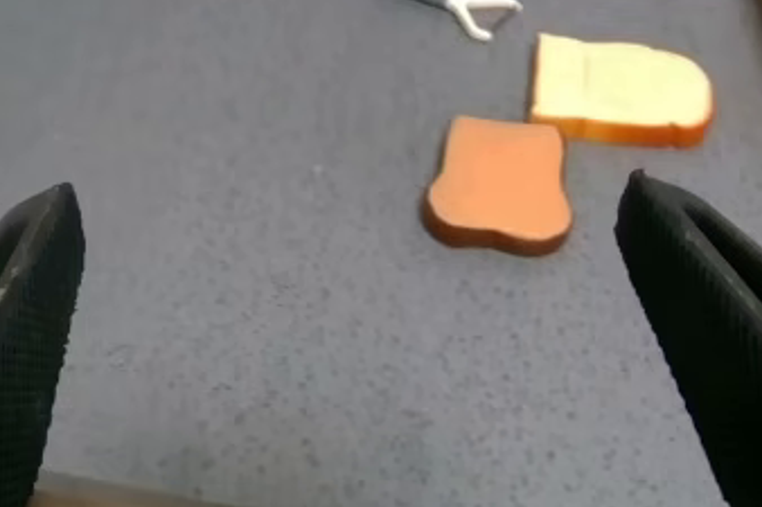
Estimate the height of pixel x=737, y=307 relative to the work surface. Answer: Measured up from the work surface, pixel x=737, y=307 is at 31.2 centimetres.
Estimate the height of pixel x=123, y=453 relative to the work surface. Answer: Relative to the work surface, the height of pixel x=123, y=453 is 0.0 centimetres.
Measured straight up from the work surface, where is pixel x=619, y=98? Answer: Relative to the work surface, the height of pixel x=619, y=98 is 1.9 centimetres.
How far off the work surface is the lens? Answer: The lens's height over the work surface is 39.0 centimetres.
